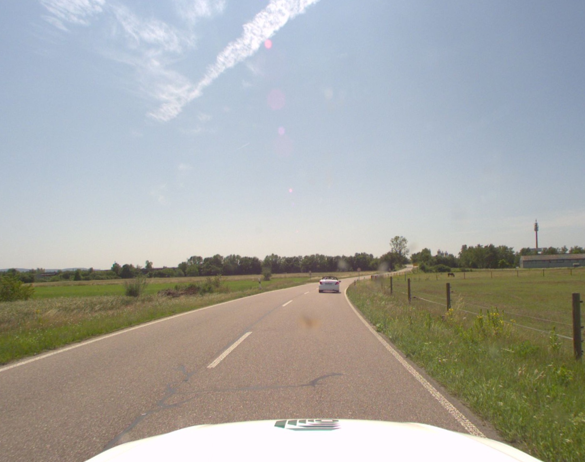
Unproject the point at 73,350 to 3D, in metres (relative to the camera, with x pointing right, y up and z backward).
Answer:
(-4.31, -2.33, -7.65)

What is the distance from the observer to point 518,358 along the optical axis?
643cm

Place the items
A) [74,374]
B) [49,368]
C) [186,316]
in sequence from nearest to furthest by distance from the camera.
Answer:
1. [74,374]
2. [49,368]
3. [186,316]

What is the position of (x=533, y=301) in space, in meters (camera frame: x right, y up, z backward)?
(15.80, -4.55, -25.04)

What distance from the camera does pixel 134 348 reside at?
7875mm

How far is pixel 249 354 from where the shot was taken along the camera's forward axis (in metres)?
7.13

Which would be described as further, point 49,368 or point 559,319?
point 559,319

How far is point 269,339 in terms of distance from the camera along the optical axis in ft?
29.3

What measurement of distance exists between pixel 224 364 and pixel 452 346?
158 inches

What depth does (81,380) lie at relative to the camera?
5550mm

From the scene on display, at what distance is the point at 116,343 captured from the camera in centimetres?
845

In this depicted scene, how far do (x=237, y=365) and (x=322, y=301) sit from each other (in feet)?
51.5

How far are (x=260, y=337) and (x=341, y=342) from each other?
2.00 meters

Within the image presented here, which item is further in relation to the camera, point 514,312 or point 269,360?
point 514,312

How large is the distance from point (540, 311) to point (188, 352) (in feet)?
60.9

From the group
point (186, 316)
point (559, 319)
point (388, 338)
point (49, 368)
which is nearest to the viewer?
point (49, 368)

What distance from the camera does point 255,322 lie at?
39.9 ft

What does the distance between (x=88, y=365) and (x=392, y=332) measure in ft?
19.6

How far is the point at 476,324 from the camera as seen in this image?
9.21m

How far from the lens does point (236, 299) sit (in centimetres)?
2275

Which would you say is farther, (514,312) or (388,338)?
(514,312)

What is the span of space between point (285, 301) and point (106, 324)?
470 inches

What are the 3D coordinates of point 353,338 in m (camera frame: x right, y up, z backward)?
(1.41, -2.46, -8.86)
